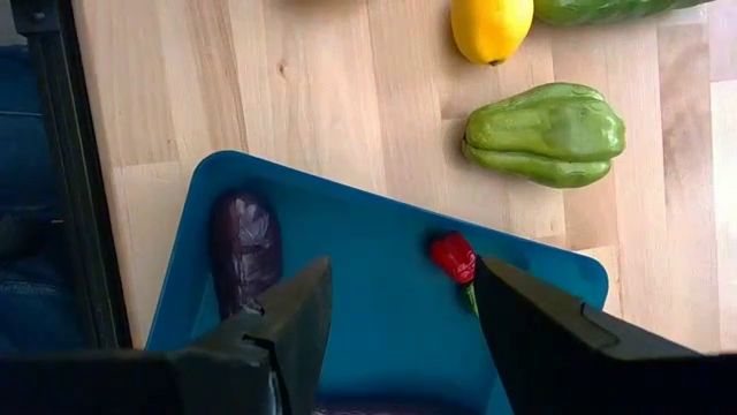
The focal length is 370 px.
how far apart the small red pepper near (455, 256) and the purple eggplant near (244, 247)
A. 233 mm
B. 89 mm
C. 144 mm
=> C
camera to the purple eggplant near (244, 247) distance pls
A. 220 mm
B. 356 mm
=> A
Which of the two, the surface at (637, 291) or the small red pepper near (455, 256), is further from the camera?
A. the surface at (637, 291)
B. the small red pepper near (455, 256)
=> A
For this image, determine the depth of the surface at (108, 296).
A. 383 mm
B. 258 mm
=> B
